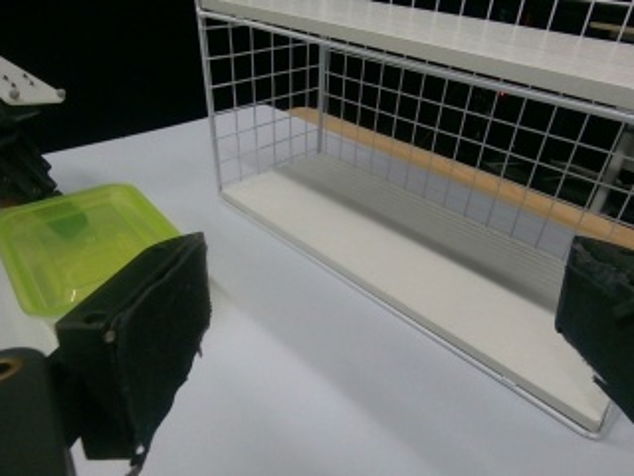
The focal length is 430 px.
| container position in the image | [70, 242] |
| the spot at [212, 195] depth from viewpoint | 488 millimeters. |
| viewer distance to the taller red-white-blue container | Taller red-white-blue container not found. |
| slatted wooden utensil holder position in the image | No slatted wooden utensil holder visible. |
